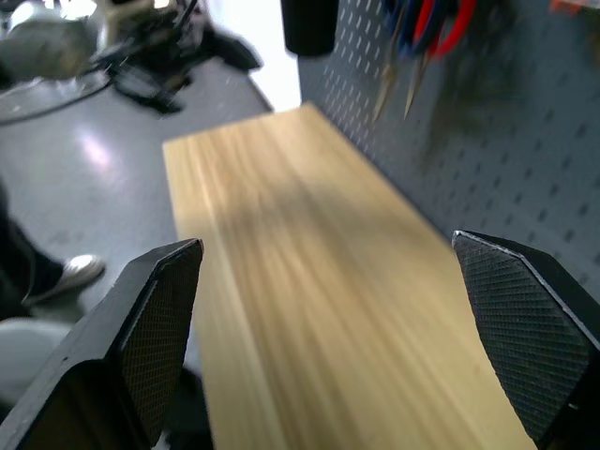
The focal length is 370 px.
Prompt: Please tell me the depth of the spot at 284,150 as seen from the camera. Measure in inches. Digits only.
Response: 23.1

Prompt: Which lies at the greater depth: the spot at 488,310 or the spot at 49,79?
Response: spot at 49,79

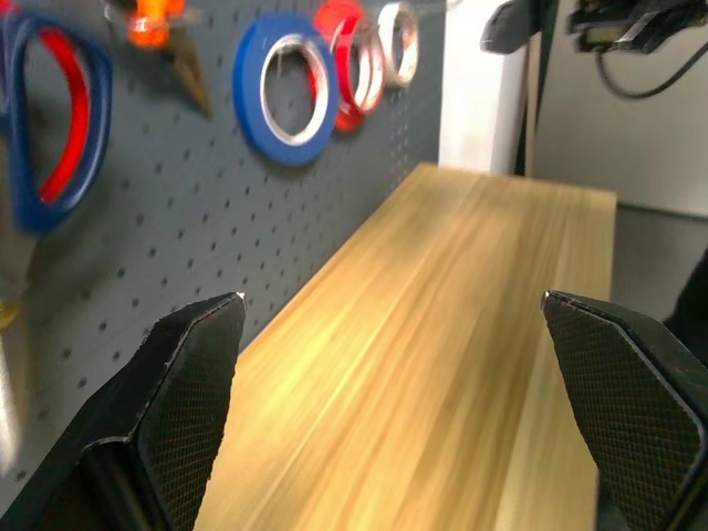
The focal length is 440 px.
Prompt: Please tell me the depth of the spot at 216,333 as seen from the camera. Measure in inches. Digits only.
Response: 3.3

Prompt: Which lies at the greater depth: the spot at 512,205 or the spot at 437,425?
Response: spot at 512,205

